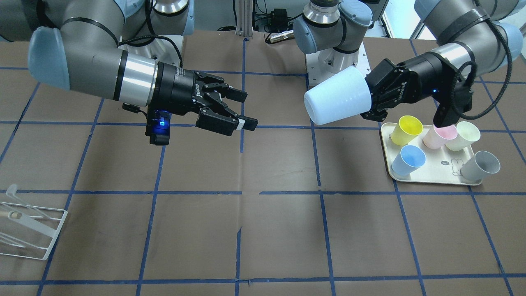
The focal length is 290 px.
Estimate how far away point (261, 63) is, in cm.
111.4
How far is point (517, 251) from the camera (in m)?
0.802
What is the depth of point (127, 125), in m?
0.948
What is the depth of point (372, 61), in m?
1.153
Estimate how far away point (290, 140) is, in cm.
94.8
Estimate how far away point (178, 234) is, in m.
0.786
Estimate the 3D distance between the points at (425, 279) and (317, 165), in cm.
41.6
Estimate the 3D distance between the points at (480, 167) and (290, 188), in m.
0.571
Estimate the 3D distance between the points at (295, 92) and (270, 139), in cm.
23.0
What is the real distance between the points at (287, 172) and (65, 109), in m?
0.778
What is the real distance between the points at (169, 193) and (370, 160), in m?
0.638
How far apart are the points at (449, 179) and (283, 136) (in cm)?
54.0
